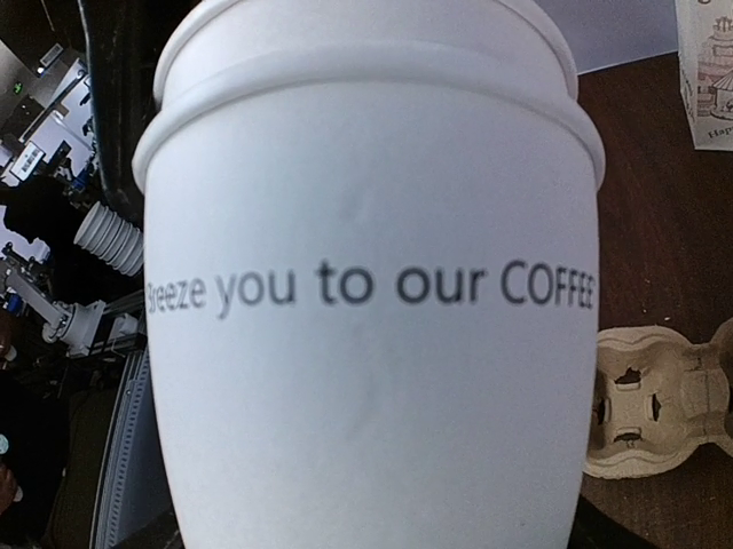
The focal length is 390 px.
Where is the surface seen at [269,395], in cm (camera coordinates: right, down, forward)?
(-1.1, 1.3, 3.9)

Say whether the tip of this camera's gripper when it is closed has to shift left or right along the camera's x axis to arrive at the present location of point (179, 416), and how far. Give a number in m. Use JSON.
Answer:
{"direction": "left", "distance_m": 0.028}

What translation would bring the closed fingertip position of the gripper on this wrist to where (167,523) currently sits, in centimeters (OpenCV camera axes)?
(-4.2, -0.5, -3.5)

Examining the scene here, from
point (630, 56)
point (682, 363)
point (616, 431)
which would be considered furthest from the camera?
point (630, 56)

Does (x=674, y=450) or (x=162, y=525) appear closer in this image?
(x=162, y=525)

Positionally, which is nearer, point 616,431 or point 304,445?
point 304,445

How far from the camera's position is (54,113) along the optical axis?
2.50 m

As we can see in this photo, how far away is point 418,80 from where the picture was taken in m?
0.04

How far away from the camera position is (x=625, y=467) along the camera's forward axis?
19.1 cm

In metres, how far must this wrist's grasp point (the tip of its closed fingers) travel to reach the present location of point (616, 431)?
0.24

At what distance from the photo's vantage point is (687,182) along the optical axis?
0.29 meters

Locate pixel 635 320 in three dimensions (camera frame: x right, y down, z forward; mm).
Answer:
(219, 41, 272)

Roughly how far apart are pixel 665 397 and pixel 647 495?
75 millimetres

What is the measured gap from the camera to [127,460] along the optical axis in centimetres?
51.9

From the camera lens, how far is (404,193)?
40 millimetres

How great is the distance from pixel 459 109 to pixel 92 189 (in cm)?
339.3

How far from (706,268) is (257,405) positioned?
1.219 feet

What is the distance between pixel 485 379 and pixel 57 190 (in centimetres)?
299.1

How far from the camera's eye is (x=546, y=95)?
44 mm

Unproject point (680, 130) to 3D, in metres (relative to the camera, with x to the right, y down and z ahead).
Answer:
(0.347, -0.158, 0.321)

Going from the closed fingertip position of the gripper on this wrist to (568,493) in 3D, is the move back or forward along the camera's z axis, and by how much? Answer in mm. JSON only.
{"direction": "back", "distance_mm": 43}

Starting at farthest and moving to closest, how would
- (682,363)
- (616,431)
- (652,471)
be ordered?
(616,431)
(682,363)
(652,471)

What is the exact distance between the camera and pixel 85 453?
1.999 feet

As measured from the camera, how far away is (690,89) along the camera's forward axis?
0.903ft

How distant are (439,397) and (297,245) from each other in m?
0.02

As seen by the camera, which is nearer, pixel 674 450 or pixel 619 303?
pixel 674 450

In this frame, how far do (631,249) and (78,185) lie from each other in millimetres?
3404
